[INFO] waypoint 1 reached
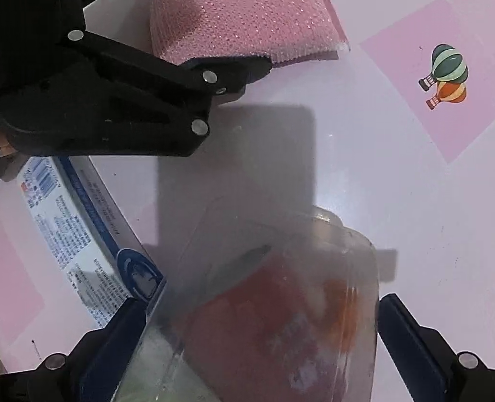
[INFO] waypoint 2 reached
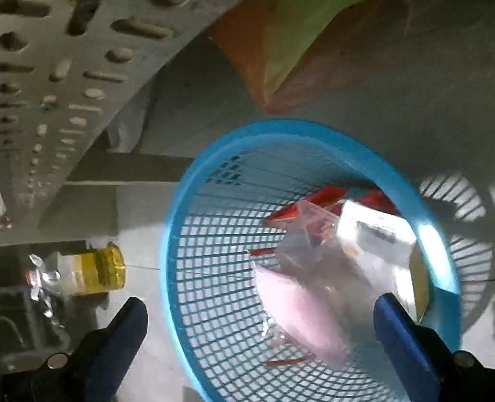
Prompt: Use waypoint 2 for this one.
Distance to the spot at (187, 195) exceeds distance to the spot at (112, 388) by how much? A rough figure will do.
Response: The distance from the camera to the spot at (187, 195) minus the distance to the spot at (112, 388) comes out to 6 inches.

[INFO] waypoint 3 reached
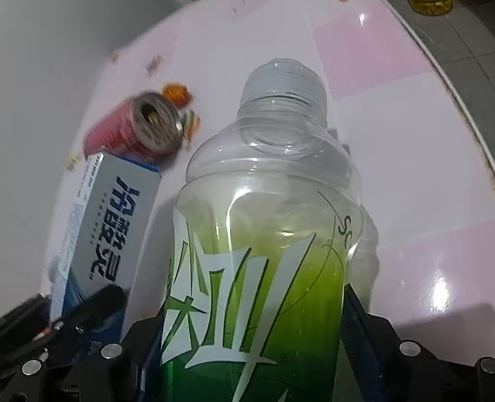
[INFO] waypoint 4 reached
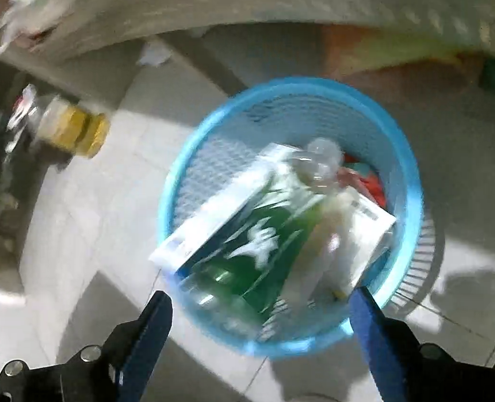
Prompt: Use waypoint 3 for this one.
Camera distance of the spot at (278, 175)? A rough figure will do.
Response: Along the camera's viewing axis, the spot at (278, 175) is 3 inches out.

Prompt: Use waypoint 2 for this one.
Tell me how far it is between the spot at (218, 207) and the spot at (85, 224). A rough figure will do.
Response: Measured in 3D, the distance from the spot at (218, 207) to the spot at (85, 224) is 31 inches.

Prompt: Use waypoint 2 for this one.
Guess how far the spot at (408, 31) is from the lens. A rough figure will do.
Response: The image puts the spot at (408, 31) at a depth of 10 inches.

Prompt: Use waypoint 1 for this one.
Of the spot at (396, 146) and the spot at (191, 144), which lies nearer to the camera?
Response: Out of the spot at (396, 146) and the spot at (191, 144), closest to the camera is the spot at (191, 144).

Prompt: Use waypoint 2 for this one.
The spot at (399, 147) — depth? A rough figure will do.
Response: From where the picture was taken, the spot at (399, 147) is about 11 inches away.

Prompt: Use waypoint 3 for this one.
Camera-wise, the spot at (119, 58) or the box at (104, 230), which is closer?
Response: The nearer to the camera, of the spot at (119, 58) and the box at (104, 230), is the box at (104, 230).

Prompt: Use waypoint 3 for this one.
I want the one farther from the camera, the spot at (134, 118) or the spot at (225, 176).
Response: For the spot at (134, 118) versus the spot at (225, 176), the deeper object is the spot at (134, 118).

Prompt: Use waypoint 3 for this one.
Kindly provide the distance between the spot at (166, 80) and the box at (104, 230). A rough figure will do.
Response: Straight-line distance, the spot at (166, 80) to the box at (104, 230): 10 inches.

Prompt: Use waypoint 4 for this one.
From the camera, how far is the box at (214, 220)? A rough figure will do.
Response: The z-distance from the camera to the box at (214, 220) is 10 inches.

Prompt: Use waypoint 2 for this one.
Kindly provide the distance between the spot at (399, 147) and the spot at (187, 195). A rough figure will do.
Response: Measured point to point, the spot at (399, 147) and the spot at (187, 195) are 9 inches apart.

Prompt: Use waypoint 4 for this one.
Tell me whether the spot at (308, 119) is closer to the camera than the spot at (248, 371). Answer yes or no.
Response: Yes

